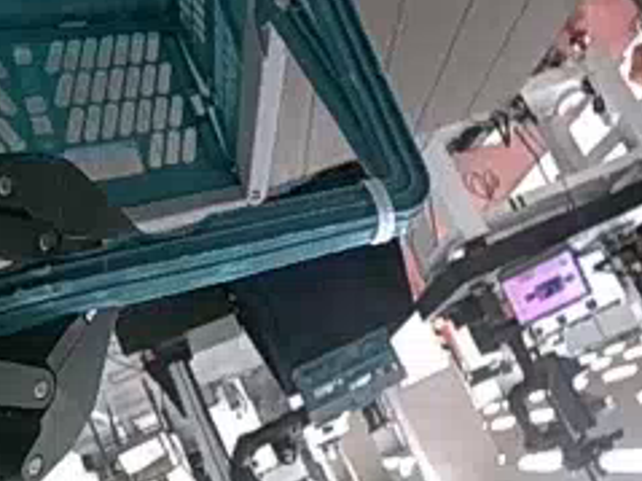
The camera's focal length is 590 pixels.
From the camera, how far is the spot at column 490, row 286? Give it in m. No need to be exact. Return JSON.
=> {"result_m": 2.17}
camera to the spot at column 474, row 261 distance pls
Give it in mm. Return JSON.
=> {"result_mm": 2028}
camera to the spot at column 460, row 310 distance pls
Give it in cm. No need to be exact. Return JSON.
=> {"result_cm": 234}
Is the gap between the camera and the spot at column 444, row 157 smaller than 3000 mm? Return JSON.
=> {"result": true}
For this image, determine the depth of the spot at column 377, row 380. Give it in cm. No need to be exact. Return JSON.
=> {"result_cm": 265}
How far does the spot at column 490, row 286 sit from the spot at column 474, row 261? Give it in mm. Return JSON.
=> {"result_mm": 196}
